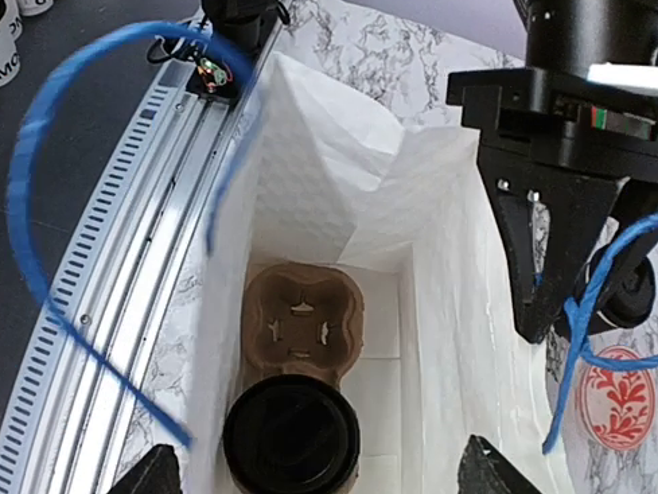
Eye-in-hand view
> Which direction and how far sideways to align the fingertips with the black lid located at (292, 430) (m)?
0.015 m left
> How far does the arm still need to advance before the fingertips are even with the black lid located at (292, 430) (m)?
roughly 0.132 m
